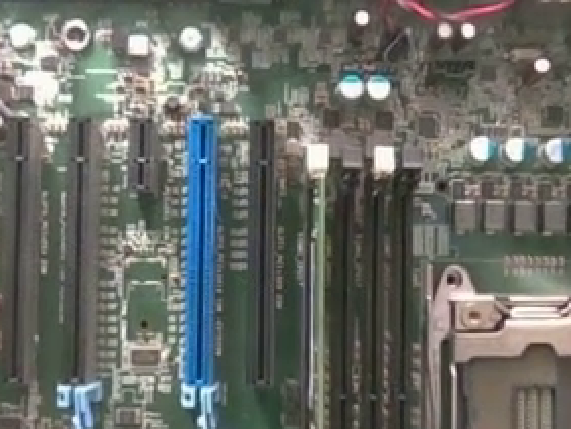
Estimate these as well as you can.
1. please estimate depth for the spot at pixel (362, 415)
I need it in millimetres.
The camera sees the spot at pixel (362, 415) at a depth of 273 millimetres.
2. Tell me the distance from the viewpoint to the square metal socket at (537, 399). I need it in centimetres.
In this image, the depth of the square metal socket at (537, 399) is roughly 27.5 centimetres.
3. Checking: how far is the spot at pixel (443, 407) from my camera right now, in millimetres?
The spot at pixel (443, 407) has a depth from the camera of 274 millimetres.
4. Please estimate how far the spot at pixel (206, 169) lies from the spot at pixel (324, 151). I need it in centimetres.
distance from the spot at pixel (206, 169) to the spot at pixel (324, 151) is roughly 4.1 centimetres
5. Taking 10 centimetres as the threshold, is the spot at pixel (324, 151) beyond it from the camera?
Yes
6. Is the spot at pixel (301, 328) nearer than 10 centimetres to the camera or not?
No
